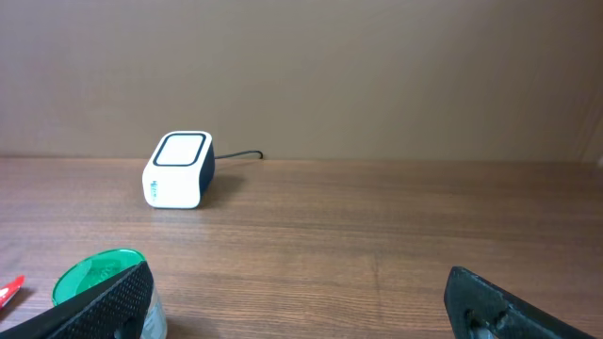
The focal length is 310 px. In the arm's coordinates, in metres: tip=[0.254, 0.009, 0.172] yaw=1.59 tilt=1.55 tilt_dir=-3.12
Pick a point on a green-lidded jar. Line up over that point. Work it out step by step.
Green-lidded jar: pixel (105, 264)
Spot straight below the gripper: below the picture
Error right in the picture ≈ -0.162 m
Error up in the picture ≈ 0.119 m
Picture right, in the arm's axes = (cos(yaw), sin(yaw)) = (cos(1.59), sin(1.59)) = (-0.019, 1.000)
Picture up, in the arm's axes = (-sin(yaw), cos(yaw)) = (-1.000, -0.019)
Move = error right · picture right + error up · picture up = -0.162 · (-0.019, 1.000) + 0.119 · (-1.000, -0.019) = (-0.116, -0.164) m
New position = tip + move = (0.254, 0.009) + (-0.116, -0.164) = (0.138, -0.155) m
Distance to move = √((-0.116)² + (-0.164)²) = 0.201 m
Already lined up (within 0.02 m)? 0.201 ≥ 0.02, so no
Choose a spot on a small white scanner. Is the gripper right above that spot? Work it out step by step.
Small white scanner: pixel (181, 166)
Spot straight below the gripper: below the picture
Error right in the picture ≈ -0.186 m
Error up in the picture ≈ 0.354 m
Picture right, in the arm's axes = (cos(yaw), sin(yaw)) = (cos(1.59), sin(1.59)) = (-0.019, 1.000)
Picture up, in the arm's axes = (-sin(yaw), cos(yaw)) = (-1.000, -0.019)
Move = error right · picture right + error up · picture up = -0.186 · (-0.019, 1.000) + 0.354 · (-1.000, -0.019) = (-0.350, -0.193) m
New position = tip + move = (0.254, 0.009) + (-0.350, -0.193) = (-0.096, -0.184) m
Distance to move = √((-0.350)² + (-0.193)²) = 0.400 m
Lined up (within 0.02 m)? 0.400 ≥ 0.02, so no
